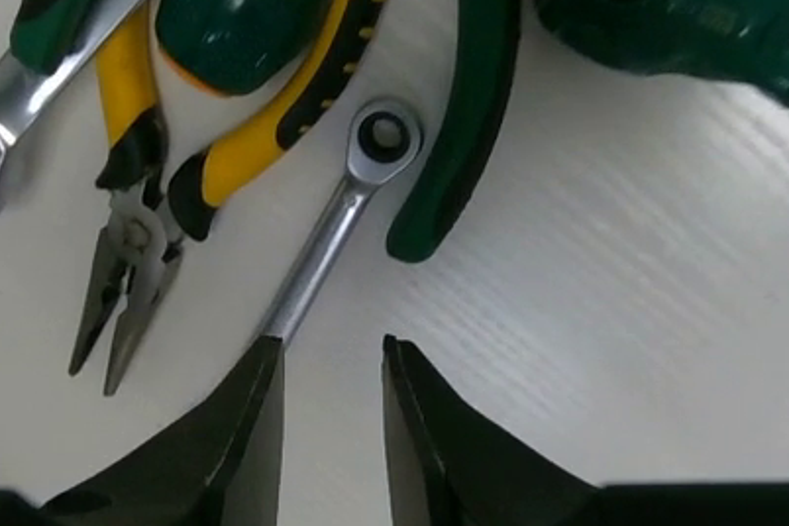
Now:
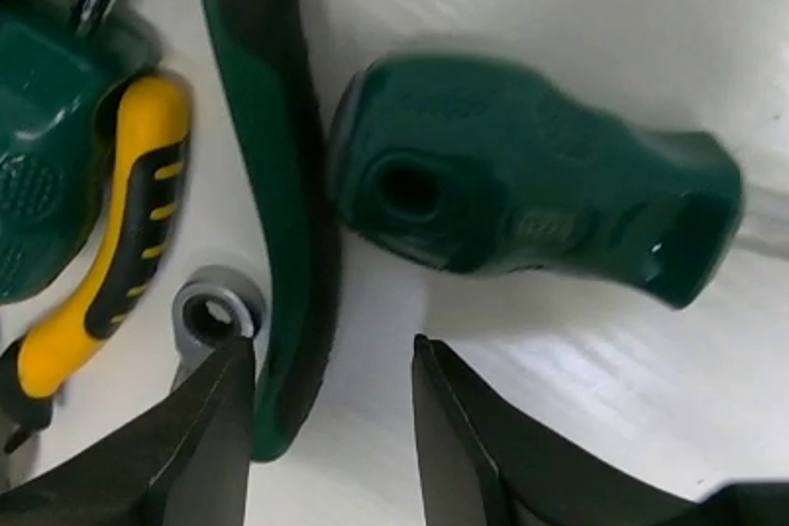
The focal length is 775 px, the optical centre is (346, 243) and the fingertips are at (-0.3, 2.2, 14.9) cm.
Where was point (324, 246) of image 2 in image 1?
[507, 67]
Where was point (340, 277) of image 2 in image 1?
[506, 98]
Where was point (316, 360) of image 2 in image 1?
[471, 176]
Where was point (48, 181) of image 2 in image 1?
out of view
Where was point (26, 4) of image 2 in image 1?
out of view
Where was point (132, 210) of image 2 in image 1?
[345, 25]
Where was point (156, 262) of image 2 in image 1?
[348, 78]
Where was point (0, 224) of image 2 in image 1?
[251, 14]
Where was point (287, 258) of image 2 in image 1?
[475, 74]
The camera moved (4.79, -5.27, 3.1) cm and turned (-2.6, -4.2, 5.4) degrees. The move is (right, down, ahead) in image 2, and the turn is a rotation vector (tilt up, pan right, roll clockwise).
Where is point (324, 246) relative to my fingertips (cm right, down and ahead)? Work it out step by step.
Same point in image 1: (507, 67)
Lens distortion: small
Corrected for the turn = (507, 67) rotated by (2.6, 4.2, -5.4) degrees = (550, 9)
Parallax in y = 9 − 246 = -237 px
Pixels from centre = 9 − 243 = -234 px
Depth = (focal length × move down − pixels from centre × move ahead) ÷ parallax = (775 × (-5.27) − (-234) × 3.1) ÷ (-237) = (-4084.25 − (-725.4)) ÷ (-237) = -3358.85 ÷ (-237) = 14.2 cm
Right of the camera = (x − centre x) × depth ÷ focal length = (324 − 346) × 14.2 ÷ 775 = -0.4 cm
Down from the camera = (y − centre y) × depth ÷ focal length = (246 − 243) × 14.2 ÷ 775 = 0.1 cm
From the fingertips = (right, down, depth) − fingertips = (-0.4, 0.1, 14.2) − (-0.3, 2.2, 14.9) = (-0.1, -2.1, -0.7) cm
Between the fingers? no
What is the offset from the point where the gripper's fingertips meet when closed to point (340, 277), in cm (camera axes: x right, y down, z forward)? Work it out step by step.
Same point in image 1: (506, 98)
Lens distortion: small
Corrected for the turn = (506, 98) rotated by (2.6, 4.2, -5.4) degrees = (552, 41)
Parallax in y = 41 − 277 = -236 px
Pixels from centre = 41 − 243 = -202 px
Depth = (focal length × move down − pixels from centre × move ahead) ÷ parallax = (775 × (-5.27) − (-202) × 3.1) ÷ (-236) = (-4084.25 − (-626.2)) ÷ (-236) = -3458.05 ÷ (-236) = 14.7 cm
Right of the camera = (x − centre x) × depth ÷ focal length = (340 − 346) × 14.7 ÷ 775 = -0.1 cm
Down from the camera = (y − centre y) × depth ÷ focal length = (277 − 243) × 14.7 ÷ 775 = 0.6 cm
From the fingertips = (right, down, depth) − fingertips = (-0.1, 0.6, 14.7) − (-0.3, 2.2, 14.9) = (0.2, -1.6, -0.2) cm
Between the fingers? maybe
